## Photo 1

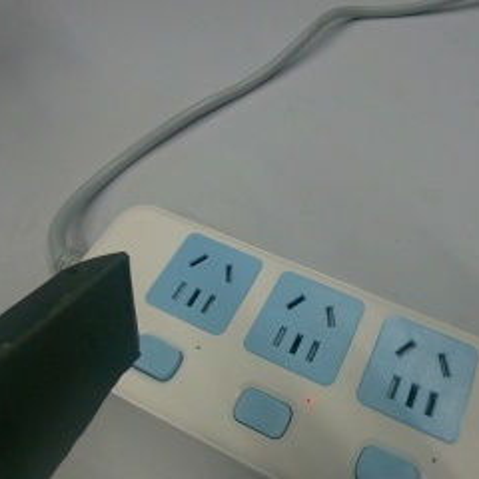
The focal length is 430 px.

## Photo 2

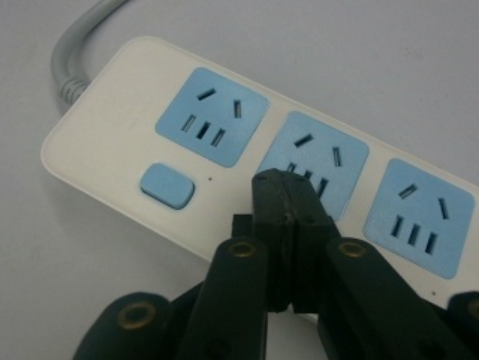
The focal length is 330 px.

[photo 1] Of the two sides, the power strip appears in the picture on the right.
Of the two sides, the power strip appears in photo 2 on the left.
